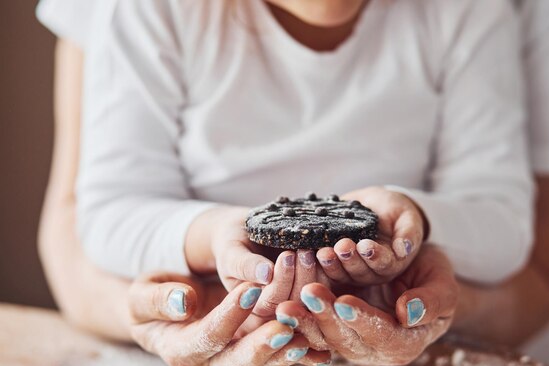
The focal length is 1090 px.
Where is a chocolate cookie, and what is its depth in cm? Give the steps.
Position in the image: (310, 222)
Edges: (246, 225), (377, 219)
Size in the image = sqrt((377 - 246)^2 + (225 - 219)^2) = 131 px
Real size ≈ 7.4 cm
Distance = focal length * real size / size in the image = 1090 * 7.4 / 131 = 61.6 cm
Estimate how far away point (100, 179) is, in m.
0.75
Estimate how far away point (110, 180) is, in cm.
75.1
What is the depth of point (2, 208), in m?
0.89
